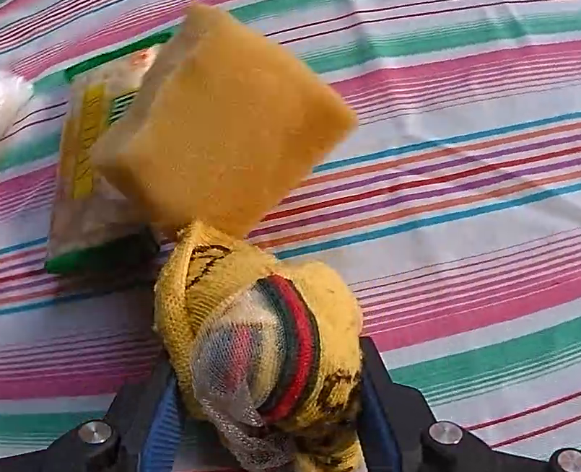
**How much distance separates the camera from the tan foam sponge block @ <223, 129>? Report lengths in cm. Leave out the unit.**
12.7

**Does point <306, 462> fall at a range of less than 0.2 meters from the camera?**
Yes.

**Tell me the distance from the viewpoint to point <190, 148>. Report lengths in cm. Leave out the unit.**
12.4

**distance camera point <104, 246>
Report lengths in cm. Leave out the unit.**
15.8

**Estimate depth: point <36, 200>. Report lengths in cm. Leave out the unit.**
18.8

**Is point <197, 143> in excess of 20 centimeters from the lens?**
No.

